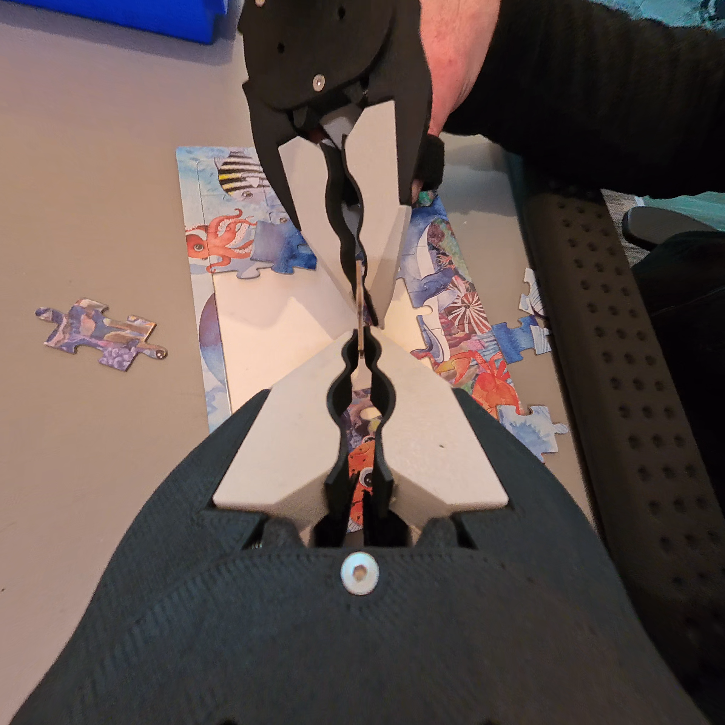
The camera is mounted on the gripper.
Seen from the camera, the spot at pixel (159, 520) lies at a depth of 6.0 centimeters.
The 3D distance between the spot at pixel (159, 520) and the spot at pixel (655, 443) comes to 30.3 centimeters.
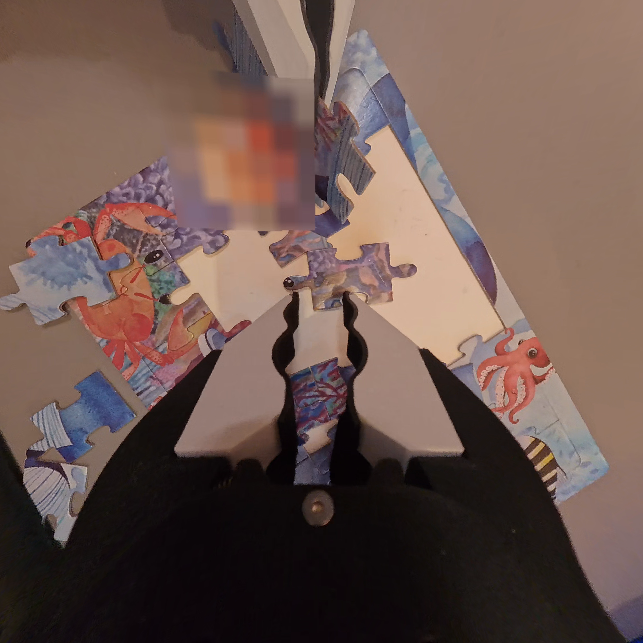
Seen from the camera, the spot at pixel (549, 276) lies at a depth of 16.2 centimeters.
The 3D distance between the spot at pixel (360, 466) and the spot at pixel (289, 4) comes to 20.6 centimeters.
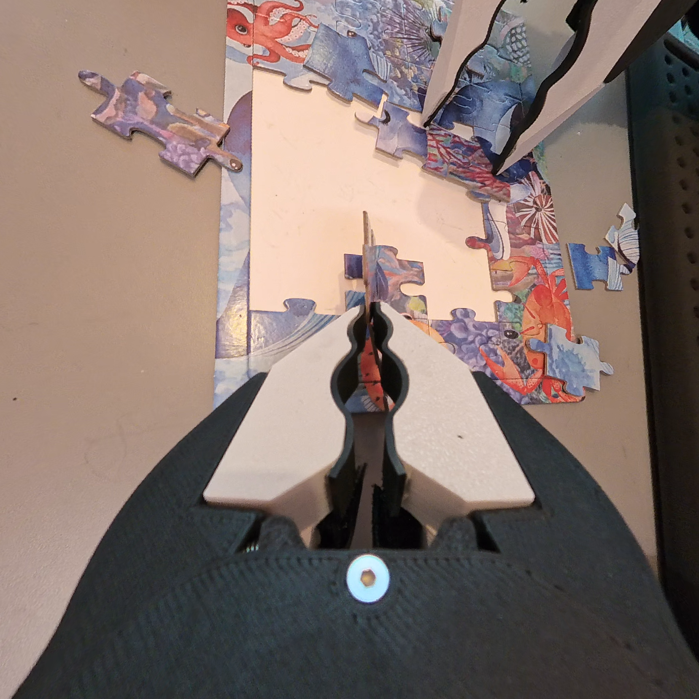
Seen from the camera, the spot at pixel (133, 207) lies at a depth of 15.5 centimeters.
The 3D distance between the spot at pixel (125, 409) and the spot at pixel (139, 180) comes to 10.2 centimeters.
